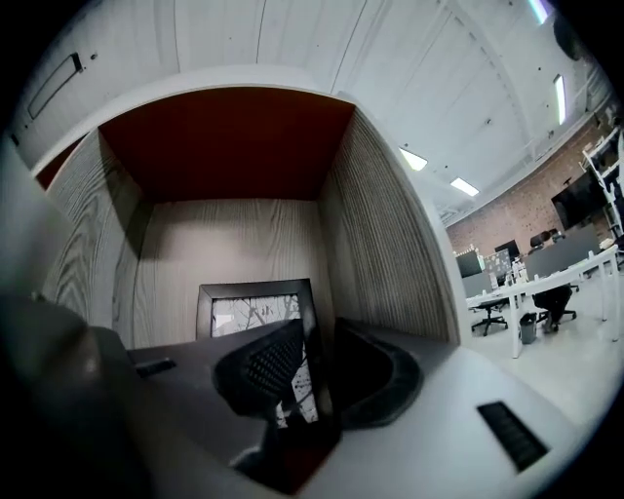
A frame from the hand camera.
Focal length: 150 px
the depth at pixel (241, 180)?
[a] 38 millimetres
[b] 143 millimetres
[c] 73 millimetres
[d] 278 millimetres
b

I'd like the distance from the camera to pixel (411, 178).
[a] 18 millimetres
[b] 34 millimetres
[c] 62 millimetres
c

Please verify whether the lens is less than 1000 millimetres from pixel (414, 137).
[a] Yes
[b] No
b

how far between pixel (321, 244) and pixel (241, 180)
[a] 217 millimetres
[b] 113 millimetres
b

